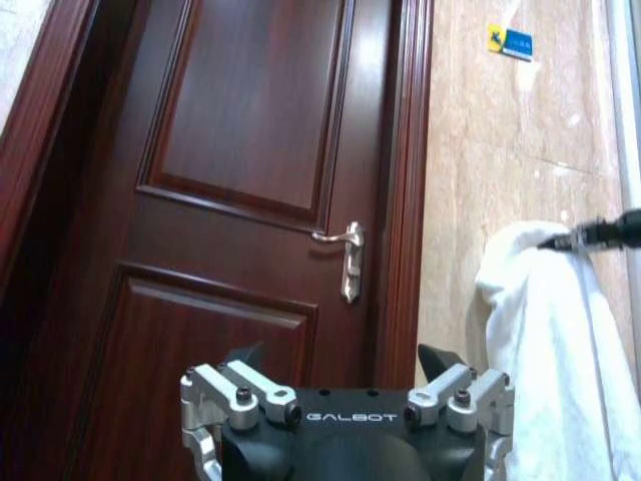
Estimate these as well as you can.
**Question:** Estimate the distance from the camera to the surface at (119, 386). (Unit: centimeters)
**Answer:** 66.4 centimeters

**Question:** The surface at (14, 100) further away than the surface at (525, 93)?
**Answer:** Nope

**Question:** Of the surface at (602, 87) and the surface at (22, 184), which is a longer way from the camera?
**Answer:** The surface at (602, 87)

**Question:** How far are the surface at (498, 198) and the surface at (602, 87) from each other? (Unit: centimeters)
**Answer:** 43.1 centimeters

